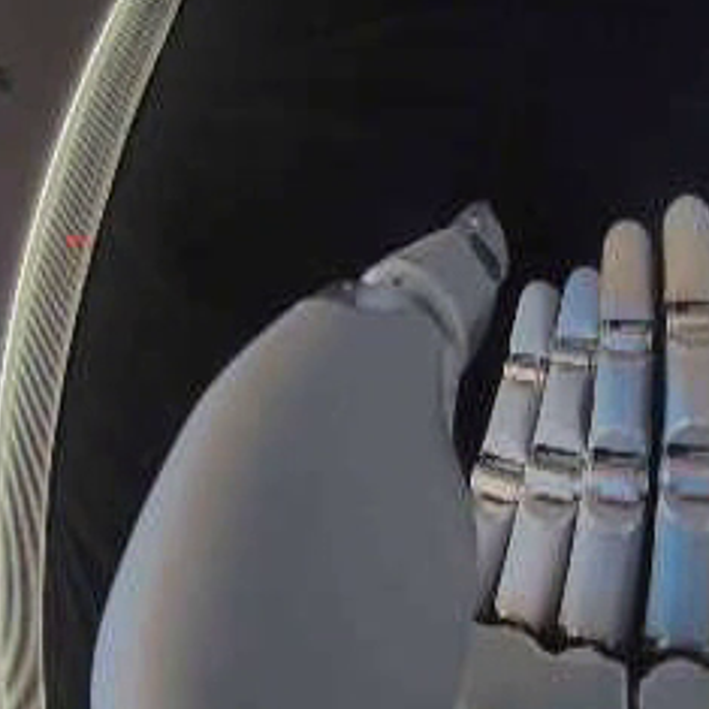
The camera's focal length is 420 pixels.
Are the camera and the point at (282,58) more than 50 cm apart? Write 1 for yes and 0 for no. 1
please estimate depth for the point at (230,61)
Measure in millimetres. Somewhere near 1013 mm.
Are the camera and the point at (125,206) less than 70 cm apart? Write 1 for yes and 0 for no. 0
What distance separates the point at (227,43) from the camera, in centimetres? Approximately 105.4 cm.
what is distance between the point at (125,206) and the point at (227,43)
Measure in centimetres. I'd say 50.2 cm.
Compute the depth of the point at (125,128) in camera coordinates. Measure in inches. Estimated at 51.3 in.
